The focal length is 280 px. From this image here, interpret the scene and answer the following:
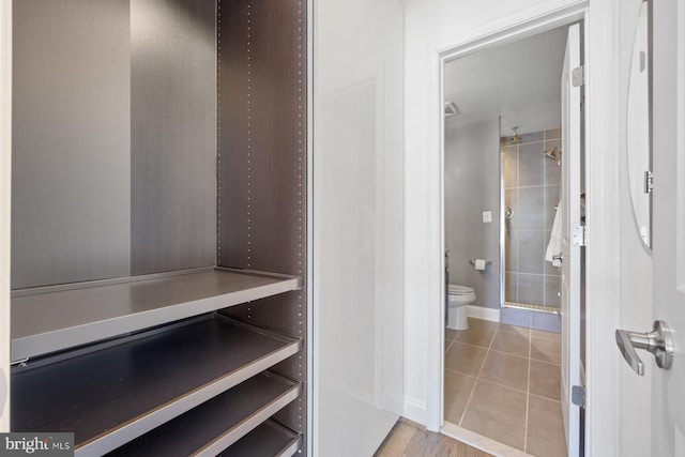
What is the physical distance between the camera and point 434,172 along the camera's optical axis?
155cm

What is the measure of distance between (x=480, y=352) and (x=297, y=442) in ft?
7.16

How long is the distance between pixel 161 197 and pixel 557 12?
6.03 feet

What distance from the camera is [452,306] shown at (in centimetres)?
305

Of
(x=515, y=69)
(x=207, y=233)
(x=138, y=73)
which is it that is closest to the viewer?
(x=138, y=73)

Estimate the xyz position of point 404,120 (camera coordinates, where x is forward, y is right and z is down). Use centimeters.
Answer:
(164, 36, -63)

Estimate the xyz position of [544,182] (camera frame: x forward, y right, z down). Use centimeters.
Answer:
(333, 239, -54)

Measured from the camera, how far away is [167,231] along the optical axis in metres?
1.10

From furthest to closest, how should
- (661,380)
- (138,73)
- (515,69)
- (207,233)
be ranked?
(515,69) → (207,233) → (138,73) → (661,380)

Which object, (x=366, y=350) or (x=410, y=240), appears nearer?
(x=366, y=350)

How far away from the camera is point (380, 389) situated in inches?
56.1

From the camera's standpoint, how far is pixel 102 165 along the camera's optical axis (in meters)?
0.93

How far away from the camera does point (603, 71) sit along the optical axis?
1150mm

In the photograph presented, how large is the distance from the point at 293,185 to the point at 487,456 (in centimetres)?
161

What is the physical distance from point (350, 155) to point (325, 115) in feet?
0.68

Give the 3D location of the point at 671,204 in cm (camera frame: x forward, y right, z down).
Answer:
(46, 53, -4)

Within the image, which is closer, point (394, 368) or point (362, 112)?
point (362, 112)

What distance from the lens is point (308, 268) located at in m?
0.98

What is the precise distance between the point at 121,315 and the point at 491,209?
364 centimetres

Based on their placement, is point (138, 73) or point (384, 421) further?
point (384, 421)

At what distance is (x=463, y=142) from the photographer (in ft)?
11.7

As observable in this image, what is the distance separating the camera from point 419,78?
1.60 meters

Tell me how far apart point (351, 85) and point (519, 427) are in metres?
2.01
